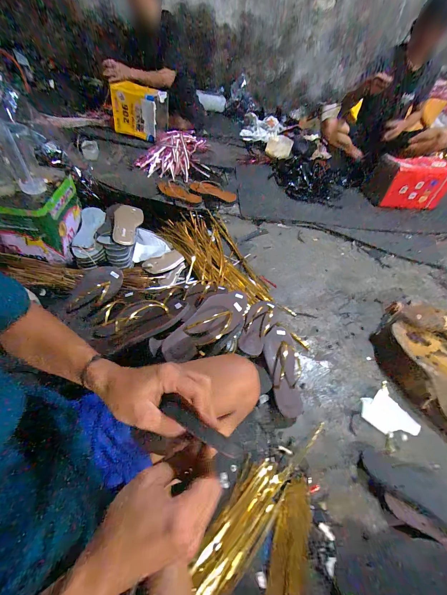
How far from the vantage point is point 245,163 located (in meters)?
1.529

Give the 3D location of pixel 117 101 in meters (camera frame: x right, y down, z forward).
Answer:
(-0.585, -1.078, 1.316)

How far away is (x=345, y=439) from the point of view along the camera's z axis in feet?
1.952

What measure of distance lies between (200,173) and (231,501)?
1.387 meters

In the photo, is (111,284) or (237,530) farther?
(111,284)

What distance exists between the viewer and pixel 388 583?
17.01 inches

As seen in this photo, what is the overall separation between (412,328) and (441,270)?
63.8 cm

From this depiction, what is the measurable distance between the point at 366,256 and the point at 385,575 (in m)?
1.042

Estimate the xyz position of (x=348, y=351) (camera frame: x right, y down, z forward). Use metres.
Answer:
(0.398, 0.174, 0.762)

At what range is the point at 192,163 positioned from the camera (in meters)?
1.309

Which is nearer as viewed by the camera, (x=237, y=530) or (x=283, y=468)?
(x=237, y=530)

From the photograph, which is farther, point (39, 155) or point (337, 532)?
point (39, 155)

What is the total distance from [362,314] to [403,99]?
1569 mm

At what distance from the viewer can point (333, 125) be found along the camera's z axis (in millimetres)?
1583

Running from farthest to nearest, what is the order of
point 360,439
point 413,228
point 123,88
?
point 413,228
point 123,88
point 360,439

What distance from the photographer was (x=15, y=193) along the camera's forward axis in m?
0.639

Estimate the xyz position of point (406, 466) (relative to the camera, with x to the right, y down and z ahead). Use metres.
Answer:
(0.432, 0.401, 0.566)

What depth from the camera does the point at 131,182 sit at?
1.336 meters

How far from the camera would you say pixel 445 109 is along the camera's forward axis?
72.02 inches

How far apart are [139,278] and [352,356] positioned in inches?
28.79

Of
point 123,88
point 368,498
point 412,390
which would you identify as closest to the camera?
point 368,498

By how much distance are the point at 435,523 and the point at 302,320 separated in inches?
21.00

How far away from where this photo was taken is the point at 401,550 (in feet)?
1.526
